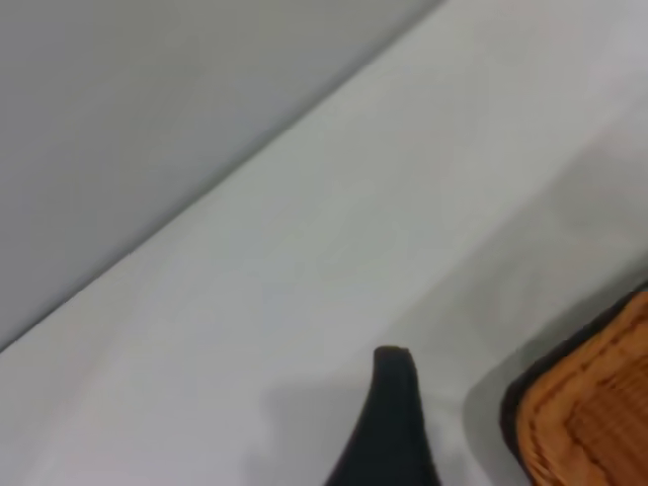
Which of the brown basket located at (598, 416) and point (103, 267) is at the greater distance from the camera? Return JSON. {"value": "point (103, 267)"}
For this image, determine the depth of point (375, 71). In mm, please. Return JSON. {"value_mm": 583}
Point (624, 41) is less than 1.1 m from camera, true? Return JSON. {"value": true}
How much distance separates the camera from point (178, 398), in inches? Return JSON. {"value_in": 20.3}
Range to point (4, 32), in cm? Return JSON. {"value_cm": 35.1}
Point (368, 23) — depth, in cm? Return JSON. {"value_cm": 56.6}
